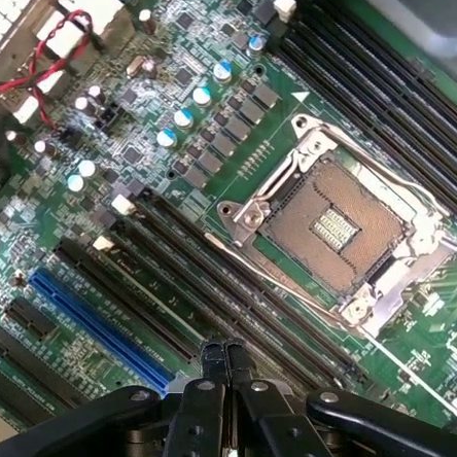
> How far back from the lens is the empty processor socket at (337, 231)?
8.0 in
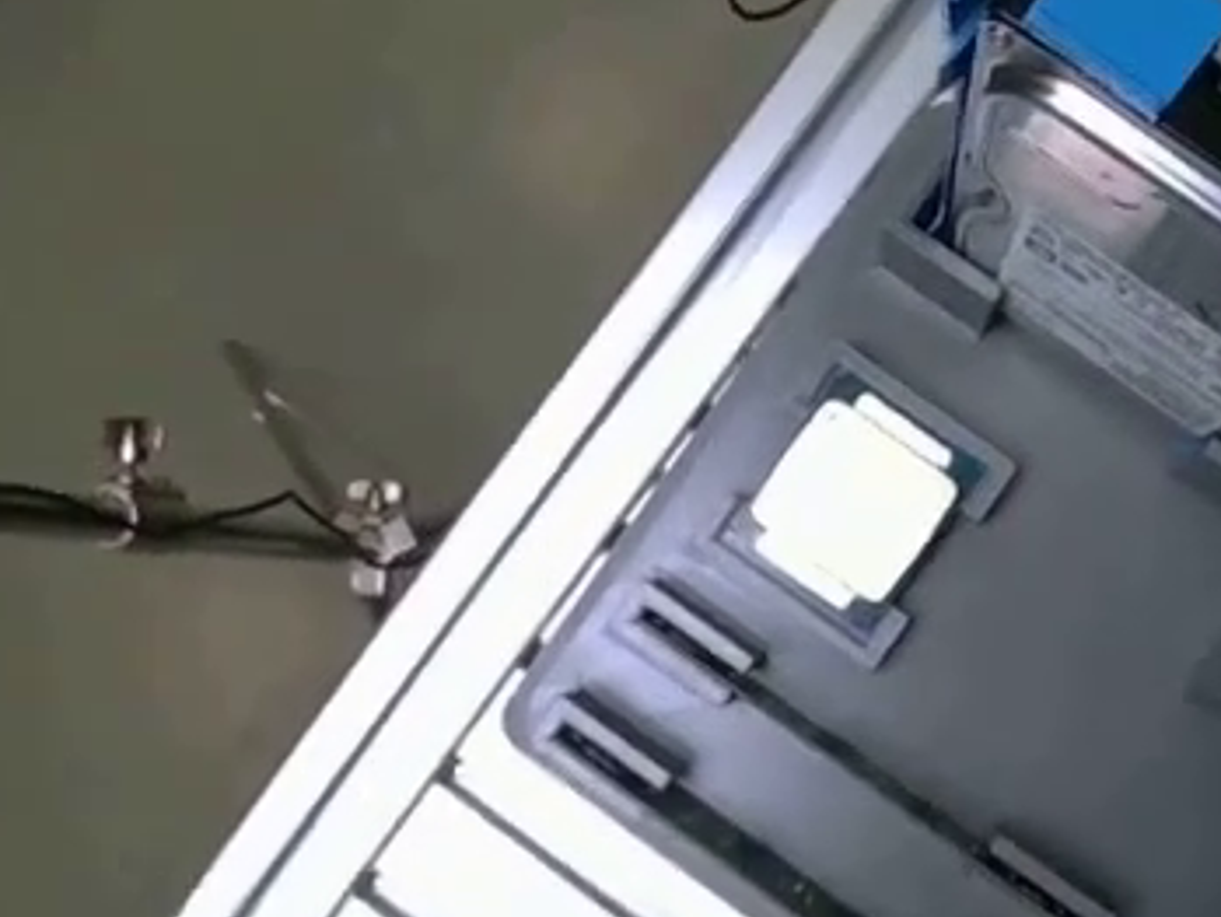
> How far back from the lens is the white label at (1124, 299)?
10.8 in
